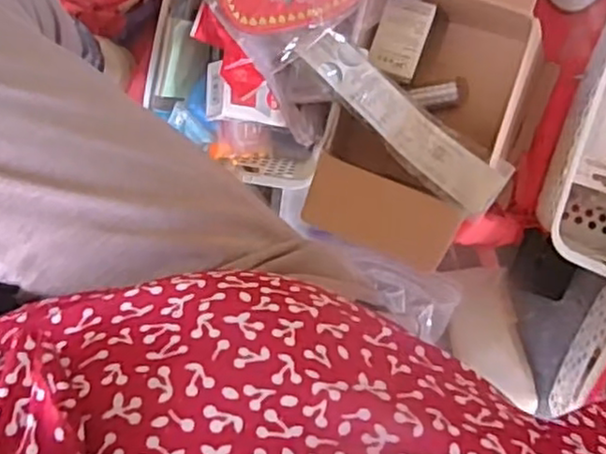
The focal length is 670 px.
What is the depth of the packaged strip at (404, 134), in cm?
62.4
